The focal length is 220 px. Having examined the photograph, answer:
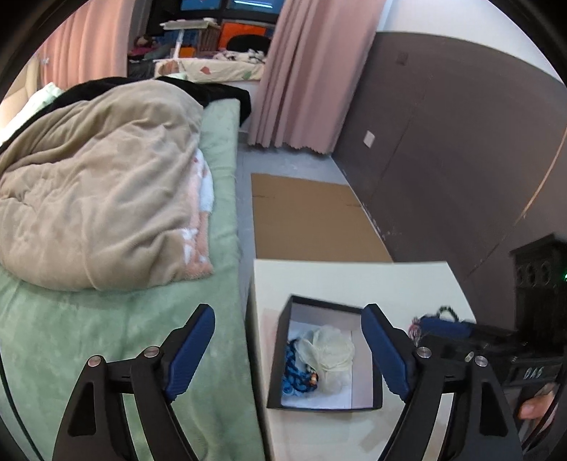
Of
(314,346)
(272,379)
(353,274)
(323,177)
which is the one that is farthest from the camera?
(323,177)

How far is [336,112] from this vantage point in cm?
142.3

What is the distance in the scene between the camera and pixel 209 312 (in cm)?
10.4

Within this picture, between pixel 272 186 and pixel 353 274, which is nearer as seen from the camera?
pixel 353 274

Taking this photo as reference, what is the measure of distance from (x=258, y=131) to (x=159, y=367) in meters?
1.618

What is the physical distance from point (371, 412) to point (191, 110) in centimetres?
73.9

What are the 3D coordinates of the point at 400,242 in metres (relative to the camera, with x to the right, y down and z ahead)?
(0.592, 0.051, 1.018)

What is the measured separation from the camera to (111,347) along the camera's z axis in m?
0.173

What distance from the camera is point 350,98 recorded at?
4.618ft

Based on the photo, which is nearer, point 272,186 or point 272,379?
point 272,379

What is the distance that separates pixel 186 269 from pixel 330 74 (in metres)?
1.564

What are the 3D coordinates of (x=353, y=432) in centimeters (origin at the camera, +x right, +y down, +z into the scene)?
(8.0, 22.8, 16.4)

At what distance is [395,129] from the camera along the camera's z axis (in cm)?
104.3

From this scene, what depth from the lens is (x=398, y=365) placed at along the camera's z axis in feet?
0.205

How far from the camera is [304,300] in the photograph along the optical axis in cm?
22.4

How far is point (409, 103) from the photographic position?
0.911 metres

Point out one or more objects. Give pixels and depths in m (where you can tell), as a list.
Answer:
- white table [342, 280]: 0.327 m
- green sheet [105, 341]
- brown wall [465, 158]: 0.630 m
- beige duvet [97, 197]
- blue braided bracelet [294, 374]
- sheer cream pouch [330, 352]: 0.217 m

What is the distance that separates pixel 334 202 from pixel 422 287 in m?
0.997
